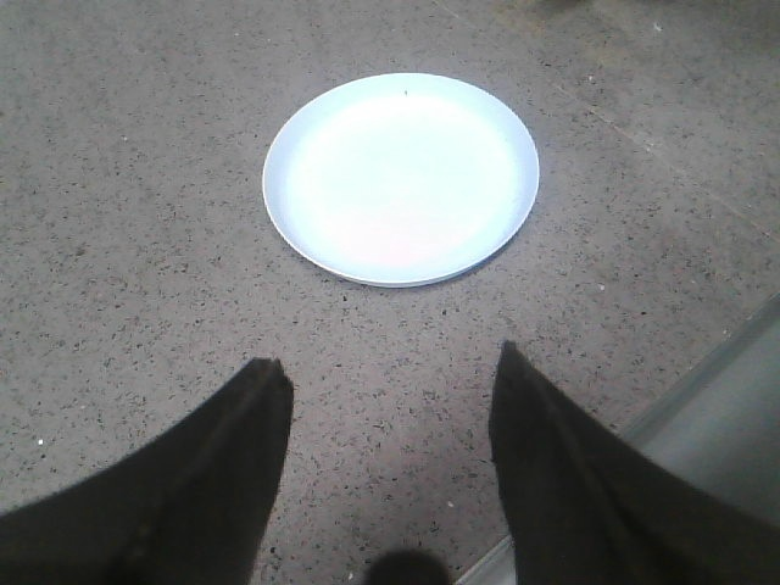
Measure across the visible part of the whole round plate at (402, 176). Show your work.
True span ≈ 18.0 cm
Edges: (263, 179), (538, 179)
Apparent span = 538 - 263 = 275 px
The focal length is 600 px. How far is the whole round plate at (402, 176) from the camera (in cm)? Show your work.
Depth = focal length · true span / apparent span = 600 · 18.0 / 275 = 39.3 cm
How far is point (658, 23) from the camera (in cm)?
49.1
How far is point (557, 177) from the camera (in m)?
0.408
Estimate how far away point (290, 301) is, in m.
0.366
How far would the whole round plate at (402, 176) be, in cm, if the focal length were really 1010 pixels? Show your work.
Depth = focal length · true span / apparent span = 1010 · 18.0 / 275 = 66.1 cm
